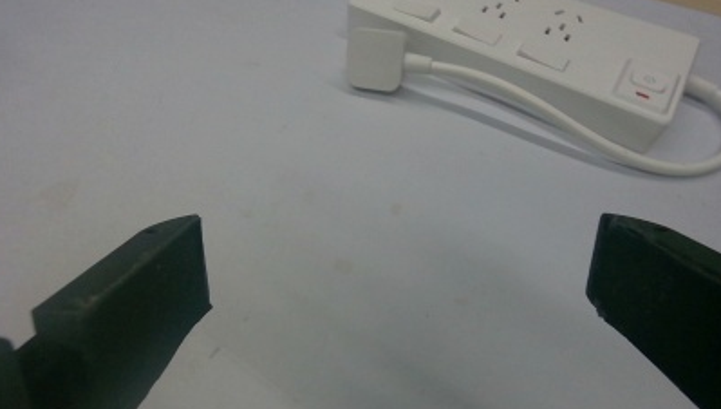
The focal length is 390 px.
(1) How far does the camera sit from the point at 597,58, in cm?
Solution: 23.6cm.
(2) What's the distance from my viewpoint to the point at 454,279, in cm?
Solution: 19.1cm.
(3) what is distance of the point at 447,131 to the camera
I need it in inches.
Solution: 9.5in.
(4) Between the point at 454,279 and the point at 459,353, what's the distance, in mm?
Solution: 34mm.
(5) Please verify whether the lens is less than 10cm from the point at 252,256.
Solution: No.
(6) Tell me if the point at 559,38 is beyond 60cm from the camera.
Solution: No.
